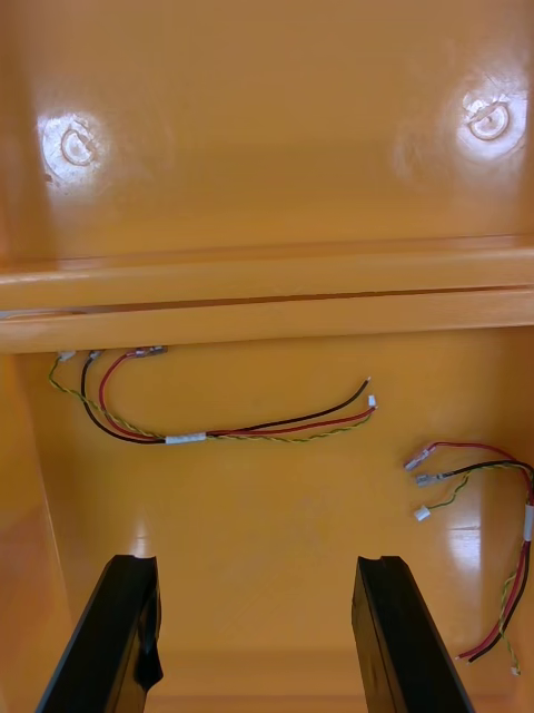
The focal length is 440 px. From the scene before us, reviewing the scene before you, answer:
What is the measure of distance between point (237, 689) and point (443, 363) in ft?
0.87

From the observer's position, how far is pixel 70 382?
0.26 meters

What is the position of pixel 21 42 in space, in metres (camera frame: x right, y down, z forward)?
(-0.115, -0.153, 0.212)

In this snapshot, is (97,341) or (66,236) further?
(66,236)

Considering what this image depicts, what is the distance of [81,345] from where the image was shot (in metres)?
0.18

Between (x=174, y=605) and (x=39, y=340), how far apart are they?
207 mm

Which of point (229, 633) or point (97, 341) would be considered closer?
point (97, 341)

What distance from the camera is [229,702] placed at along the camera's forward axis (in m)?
0.30

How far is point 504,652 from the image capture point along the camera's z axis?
28.9cm

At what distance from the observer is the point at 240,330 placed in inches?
7.05

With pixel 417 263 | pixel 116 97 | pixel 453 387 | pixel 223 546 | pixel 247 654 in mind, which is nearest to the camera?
pixel 417 263

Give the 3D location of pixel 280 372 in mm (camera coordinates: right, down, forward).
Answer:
(13, 9, 250)

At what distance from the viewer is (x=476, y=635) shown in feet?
0.95

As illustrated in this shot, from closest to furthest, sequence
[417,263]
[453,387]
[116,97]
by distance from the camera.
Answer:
[417,263]
[116,97]
[453,387]

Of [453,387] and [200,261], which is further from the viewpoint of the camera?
[453,387]

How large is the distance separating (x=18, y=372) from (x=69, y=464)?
0.06 m

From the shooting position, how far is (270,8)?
0.20 meters

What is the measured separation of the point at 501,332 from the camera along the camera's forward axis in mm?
241

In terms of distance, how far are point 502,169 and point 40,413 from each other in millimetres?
287

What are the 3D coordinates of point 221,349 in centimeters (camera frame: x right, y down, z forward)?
(-2.0, -0.4, 24.8)

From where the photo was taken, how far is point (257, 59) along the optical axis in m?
0.21

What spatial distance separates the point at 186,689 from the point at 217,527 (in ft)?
0.44

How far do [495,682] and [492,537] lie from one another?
0.11 m
